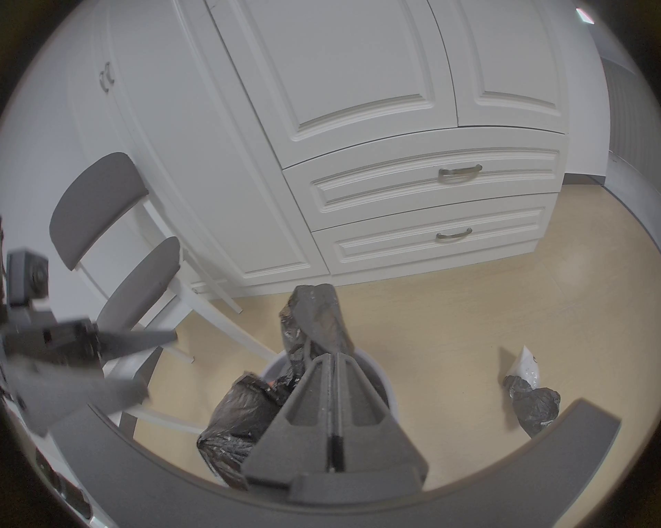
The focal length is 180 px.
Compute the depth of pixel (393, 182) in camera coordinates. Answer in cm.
About 36.9 centimetres.
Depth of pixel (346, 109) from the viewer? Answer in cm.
About 27.5 centimetres.
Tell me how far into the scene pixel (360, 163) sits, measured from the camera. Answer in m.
About 0.349 metres.
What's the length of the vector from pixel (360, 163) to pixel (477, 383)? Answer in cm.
About 58.4 centimetres.
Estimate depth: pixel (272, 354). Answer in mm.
About 454 millimetres.
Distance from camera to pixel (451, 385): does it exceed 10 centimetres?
Yes.
